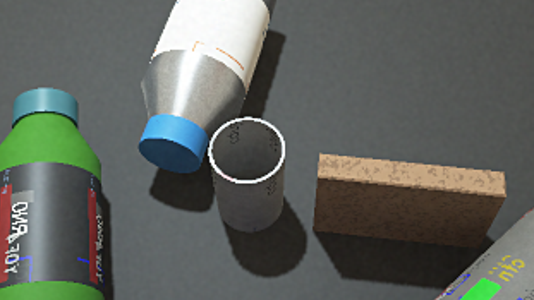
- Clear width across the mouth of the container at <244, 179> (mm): 30
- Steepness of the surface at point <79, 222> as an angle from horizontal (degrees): 50
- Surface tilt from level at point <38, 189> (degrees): 9
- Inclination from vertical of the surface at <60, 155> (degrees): 60
